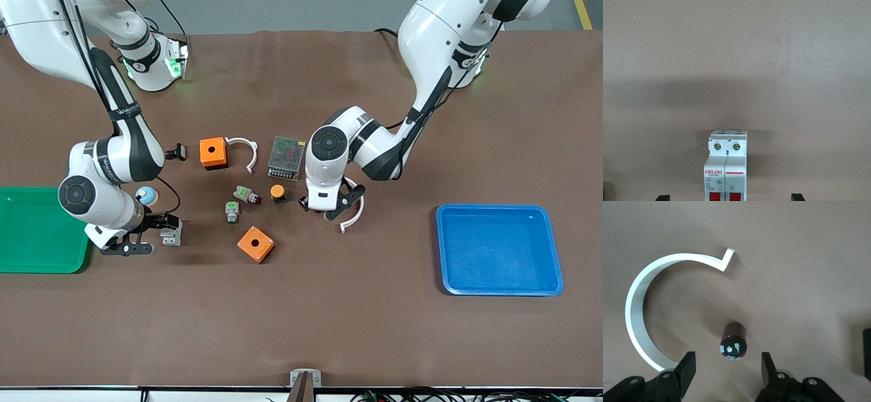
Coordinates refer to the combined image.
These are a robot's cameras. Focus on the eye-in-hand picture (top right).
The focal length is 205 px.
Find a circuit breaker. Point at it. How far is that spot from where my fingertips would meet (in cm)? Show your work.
Where the fingertips would meet: at (730, 198), depth: about 16.4 cm
Circuit breaker: at (725, 173), depth: about 17.9 cm
Forward = object depth - fingertip depth = 17.9 - 16.4 = 1.5 cm
Right of the fingertips: about -0.5 cm
Down from the fingertips: about -1.6 cm
Distance = sqrt(forward^2 + right^2 + down^2) = sqrt(1.5^2 + (-0.5)^2 + (-1.6)^2) = 2.2 cm
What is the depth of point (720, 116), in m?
0.229
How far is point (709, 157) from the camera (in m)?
0.193
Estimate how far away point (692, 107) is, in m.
0.228
